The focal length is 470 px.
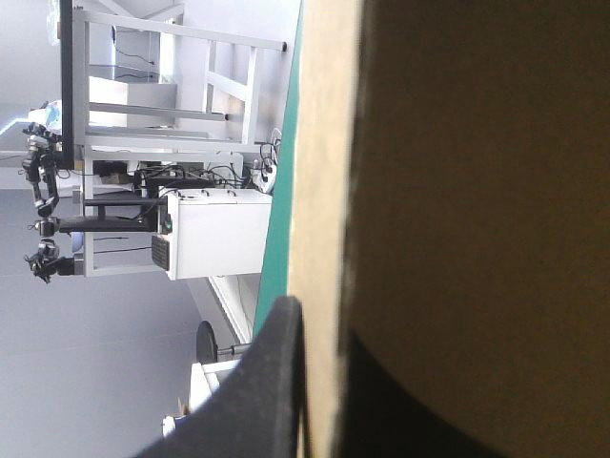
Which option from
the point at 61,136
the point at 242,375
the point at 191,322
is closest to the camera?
the point at 242,375

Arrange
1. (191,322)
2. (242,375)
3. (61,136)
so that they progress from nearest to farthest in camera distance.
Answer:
(242,375) → (61,136) → (191,322)

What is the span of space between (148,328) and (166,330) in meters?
0.12

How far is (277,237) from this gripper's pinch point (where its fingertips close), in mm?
467

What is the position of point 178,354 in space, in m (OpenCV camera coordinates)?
(-0.799, 0.971, 3.084)

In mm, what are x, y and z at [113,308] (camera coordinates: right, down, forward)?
(-1286, 708, 3254)

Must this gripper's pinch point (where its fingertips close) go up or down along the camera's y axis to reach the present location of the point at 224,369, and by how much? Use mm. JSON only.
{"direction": "down", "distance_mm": 713}

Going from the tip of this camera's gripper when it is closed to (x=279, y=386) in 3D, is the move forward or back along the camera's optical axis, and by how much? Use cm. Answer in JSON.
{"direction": "back", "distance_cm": 4.3}

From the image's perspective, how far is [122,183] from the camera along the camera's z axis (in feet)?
9.05

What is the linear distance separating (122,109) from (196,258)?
1.33 m

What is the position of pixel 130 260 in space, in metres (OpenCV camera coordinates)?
(-1.053, 0.336, 2.910)

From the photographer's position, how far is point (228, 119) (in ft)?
9.84

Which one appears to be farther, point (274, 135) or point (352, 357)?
point (274, 135)

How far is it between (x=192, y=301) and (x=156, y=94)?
1675 millimetres

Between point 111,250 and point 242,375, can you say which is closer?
point 242,375

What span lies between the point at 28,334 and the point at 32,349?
12.7cm

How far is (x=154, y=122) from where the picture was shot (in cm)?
345.7

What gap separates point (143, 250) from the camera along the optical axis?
2.94m

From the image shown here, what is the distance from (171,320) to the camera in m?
3.33

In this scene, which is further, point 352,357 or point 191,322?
point 191,322

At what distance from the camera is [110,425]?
2.56 meters

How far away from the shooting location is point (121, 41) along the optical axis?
4066mm

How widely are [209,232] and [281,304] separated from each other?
2.40 metres

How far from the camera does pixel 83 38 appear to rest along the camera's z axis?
7.160 feet

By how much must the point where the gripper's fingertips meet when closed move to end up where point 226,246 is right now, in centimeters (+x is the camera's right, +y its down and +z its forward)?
(-40.4, 18.9, 240.0)

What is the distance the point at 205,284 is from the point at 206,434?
11.901 feet

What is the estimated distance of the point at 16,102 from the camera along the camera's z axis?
3313 mm
